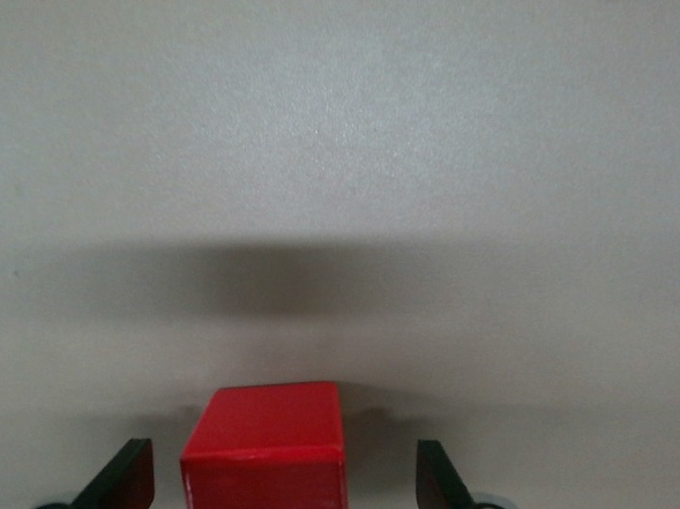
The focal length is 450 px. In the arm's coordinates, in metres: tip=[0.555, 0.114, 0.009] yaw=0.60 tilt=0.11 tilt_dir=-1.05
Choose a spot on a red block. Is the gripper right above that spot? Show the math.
Red block: pixel (262, 455)
Spot straight below the gripper: (286, 449)
Gap right in the image ≈ -0.004 m
Gap up in the image ≈ 0.019 m
Image right, in the arm's axes = (cos(yaw), sin(yaw)) = (cos(0.60), sin(0.60)) = (0.825, 0.565)
Image up, in the arm's axes = (-sin(yaw), cos(yaw)) = (-0.565, 0.825)
Move = gap right · image right + gap up · image up = -0.004 · (0.825, 0.565) + 0.019 · (-0.565, 0.825) = (-0.014, 0.013) m
New position = tip + move = (0.555, 0.114) + (-0.014, 0.013) = (0.541, 0.127) m
Length of the move = √((-0.014)² + 0.013²) = 0.019 m
Lined up (within 0.02 m)? 0.019 < 0.02, so yes
